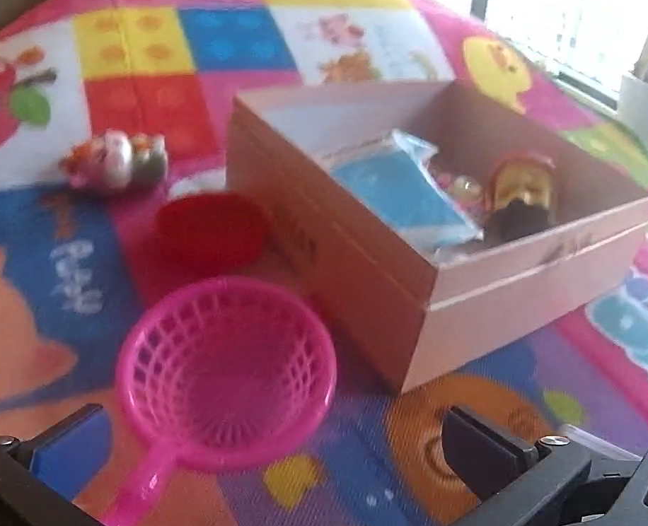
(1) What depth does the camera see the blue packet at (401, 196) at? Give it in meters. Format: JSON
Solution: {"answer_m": 0.264}
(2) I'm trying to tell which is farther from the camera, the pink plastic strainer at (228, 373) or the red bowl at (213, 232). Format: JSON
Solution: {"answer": "red bowl"}
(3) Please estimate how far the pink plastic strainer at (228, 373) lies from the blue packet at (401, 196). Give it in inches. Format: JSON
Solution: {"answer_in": 4.9}
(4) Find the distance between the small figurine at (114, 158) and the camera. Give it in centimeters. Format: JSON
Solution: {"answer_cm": 30.4}
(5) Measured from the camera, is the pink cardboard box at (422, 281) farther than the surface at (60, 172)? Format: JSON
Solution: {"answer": false}
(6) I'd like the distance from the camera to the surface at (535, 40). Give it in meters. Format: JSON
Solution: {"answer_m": 2.361}
